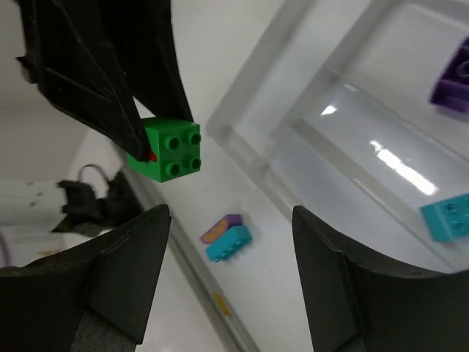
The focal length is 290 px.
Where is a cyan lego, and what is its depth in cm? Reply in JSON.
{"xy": [447, 217], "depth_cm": 23.4}
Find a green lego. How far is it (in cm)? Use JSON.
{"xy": [167, 150], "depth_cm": 16.7}
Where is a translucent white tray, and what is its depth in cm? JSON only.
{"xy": [264, 81], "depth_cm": 41.8}
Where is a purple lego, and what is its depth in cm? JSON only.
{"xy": [454, 77], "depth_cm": 24.3}
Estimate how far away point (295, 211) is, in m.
0.140
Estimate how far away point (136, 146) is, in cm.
16.7
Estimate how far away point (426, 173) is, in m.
0.280
